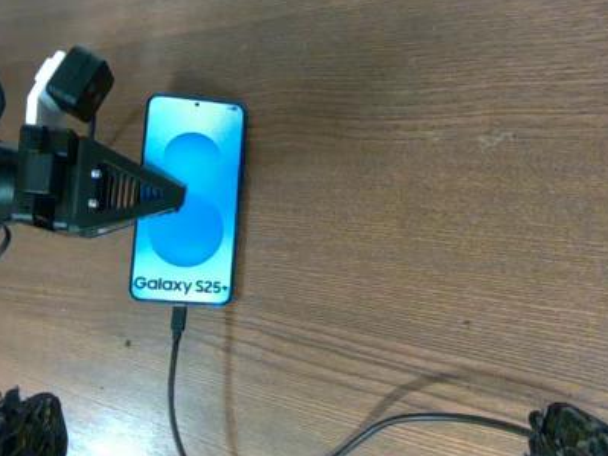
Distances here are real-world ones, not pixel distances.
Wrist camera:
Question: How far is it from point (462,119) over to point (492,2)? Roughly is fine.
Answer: 3 inches.

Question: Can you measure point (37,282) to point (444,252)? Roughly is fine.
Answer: 16 inches.

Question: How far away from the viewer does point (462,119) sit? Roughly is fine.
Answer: 13 inches.

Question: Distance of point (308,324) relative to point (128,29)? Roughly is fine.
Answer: 14 inches.

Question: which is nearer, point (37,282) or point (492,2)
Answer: Point (492,2).

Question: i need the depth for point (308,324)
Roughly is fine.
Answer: 14 inches.

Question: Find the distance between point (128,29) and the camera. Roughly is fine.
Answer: 19 inches.

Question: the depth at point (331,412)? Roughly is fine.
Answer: 13 inches.

